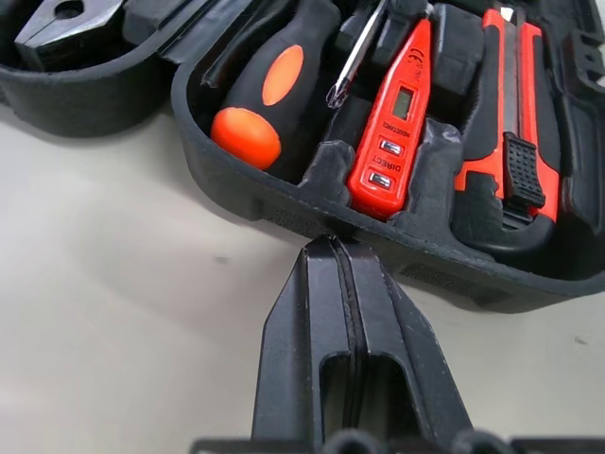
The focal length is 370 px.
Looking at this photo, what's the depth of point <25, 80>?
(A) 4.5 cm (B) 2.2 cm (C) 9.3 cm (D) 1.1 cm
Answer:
C
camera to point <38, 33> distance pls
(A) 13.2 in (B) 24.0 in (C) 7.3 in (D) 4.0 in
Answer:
D
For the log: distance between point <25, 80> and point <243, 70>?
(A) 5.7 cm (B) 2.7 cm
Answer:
A
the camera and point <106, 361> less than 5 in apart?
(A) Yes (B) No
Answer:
A
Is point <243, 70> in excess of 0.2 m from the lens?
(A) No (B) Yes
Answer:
A
